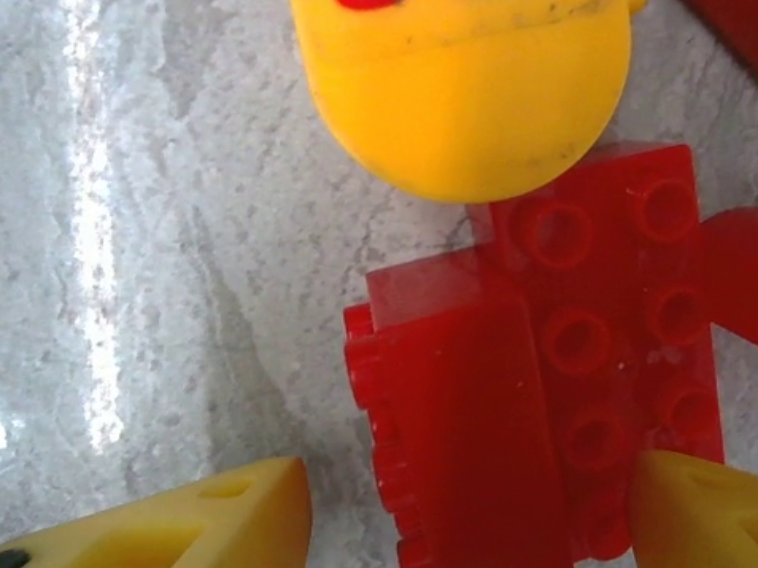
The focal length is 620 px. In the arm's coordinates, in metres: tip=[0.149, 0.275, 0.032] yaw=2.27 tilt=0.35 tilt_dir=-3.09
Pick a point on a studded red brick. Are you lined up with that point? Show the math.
Studded red brick: at (604, 376)
Going straight down, the gripper lands at: (470, 483)
Error right in the picture ≈ 0.020 m
Error up in the picture ≈ 0.016 m
Picture right, in the arm's axes = (cos(yaw), sin(yaw)) = (cos(2.27), sin(2.27)) = (-0.644, 0.765)
Picture up, in the arm's axes = (-sin(yaw), cos(yaw)) = (-0.765, -0.644)
Move = error right × picture right + error up × picture up = 0.020 × (-0.644, 0.765) + 0.016 × (-0.765, -0.644) = (-0.025, 0.005) m
New position = tip + move = (0.149, 0.275) + (-0.025, 0.005) = (0.124, 0.280) m
Distance to move = √((-0.025)² + 0.005²) = 0.025 m
Lined up (within 0.02 m)? 0.025 ≥ 0.02, so no
